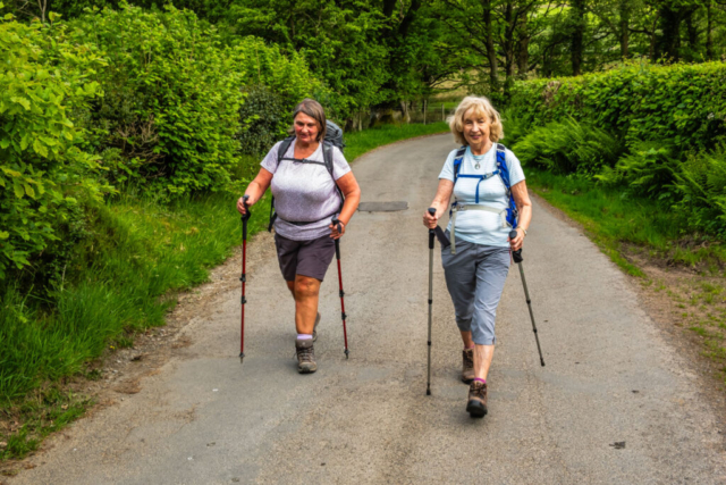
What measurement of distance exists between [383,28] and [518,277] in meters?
29.6

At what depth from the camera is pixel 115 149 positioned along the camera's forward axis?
28.4 ft

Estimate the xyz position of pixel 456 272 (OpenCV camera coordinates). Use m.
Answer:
(0.69, 0.22, 5.04)

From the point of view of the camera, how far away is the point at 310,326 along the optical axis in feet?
18.6

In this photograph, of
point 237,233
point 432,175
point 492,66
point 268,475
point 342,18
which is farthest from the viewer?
point 492,66

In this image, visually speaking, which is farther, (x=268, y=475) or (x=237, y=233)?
(x=237, y=233)

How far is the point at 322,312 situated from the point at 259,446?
2946mm

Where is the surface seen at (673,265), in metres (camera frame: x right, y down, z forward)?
(3.92, 0.29, 8.67)

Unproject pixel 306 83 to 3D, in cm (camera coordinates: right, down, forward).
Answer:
(-161, -456, 1972)

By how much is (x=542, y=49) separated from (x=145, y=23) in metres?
37.3

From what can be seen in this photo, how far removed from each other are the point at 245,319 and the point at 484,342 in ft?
10.0

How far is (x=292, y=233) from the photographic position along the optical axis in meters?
5.59

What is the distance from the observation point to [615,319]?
678 cm

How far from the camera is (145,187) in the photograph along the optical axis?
32.6 ft

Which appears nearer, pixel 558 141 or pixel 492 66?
pixel 558 141

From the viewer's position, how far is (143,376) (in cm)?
559

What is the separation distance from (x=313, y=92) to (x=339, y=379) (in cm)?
1636

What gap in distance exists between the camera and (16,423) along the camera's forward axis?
460cm

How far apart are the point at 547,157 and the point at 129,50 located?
33.3 feet

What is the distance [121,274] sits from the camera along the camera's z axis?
696 centimetres

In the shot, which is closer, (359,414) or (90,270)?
(359,414)

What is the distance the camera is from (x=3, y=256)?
206 inches

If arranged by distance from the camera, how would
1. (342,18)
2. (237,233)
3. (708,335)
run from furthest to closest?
(342,18) > (237,233) > (708,335)
